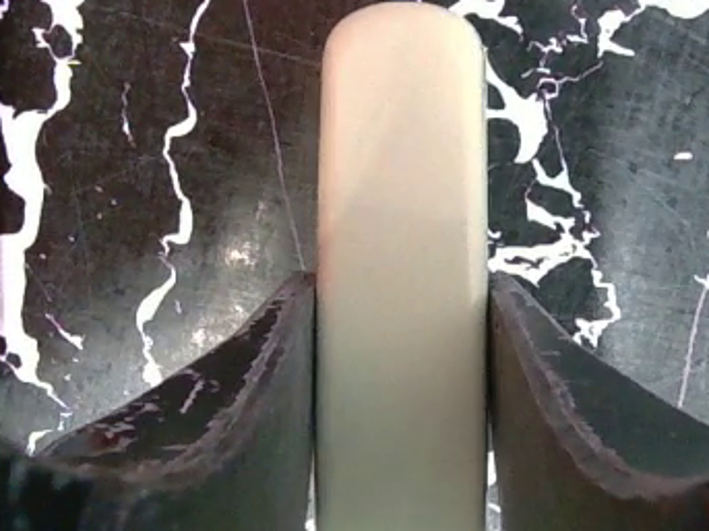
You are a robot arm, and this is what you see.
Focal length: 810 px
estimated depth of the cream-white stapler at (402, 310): 5.2 inches
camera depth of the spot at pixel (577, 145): 6.5 inches
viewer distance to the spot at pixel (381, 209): 5.2 inches
